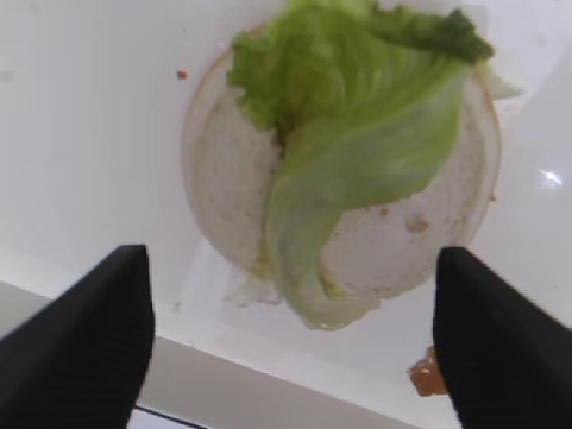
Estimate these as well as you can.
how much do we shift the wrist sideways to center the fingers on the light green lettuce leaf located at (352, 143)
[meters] Just about 0.015 meters to the right.
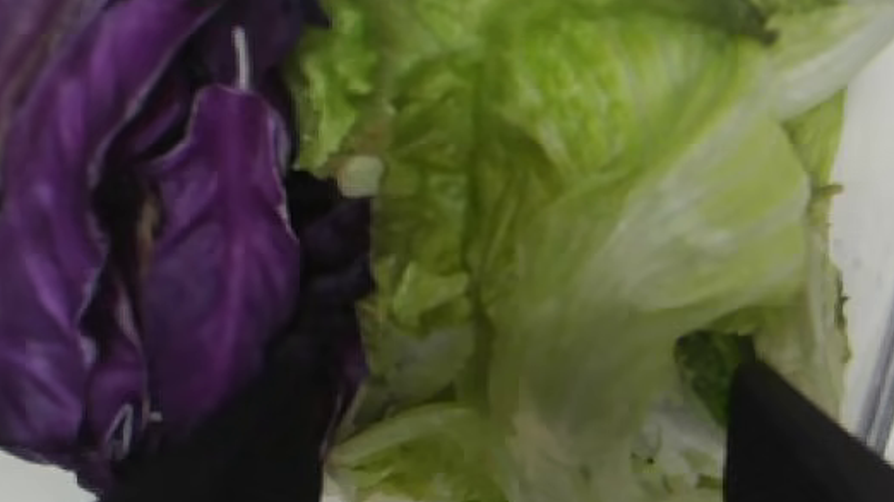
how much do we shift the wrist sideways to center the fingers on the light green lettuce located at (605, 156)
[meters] Just about 0.013 meters to the right.
